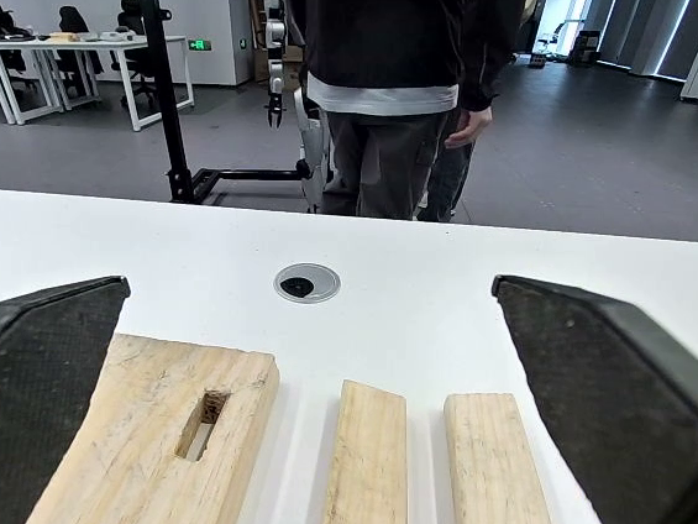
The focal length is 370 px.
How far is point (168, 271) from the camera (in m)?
0.346
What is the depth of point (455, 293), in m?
0.321
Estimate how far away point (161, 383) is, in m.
0.209
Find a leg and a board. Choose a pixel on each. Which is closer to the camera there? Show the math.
Leg: at (404, 141), depth ~ 87.5 cm
Board: at (368, 476), depth ~ 17.3 cm
Comparison: 17.3 < 87.5
Closer: board
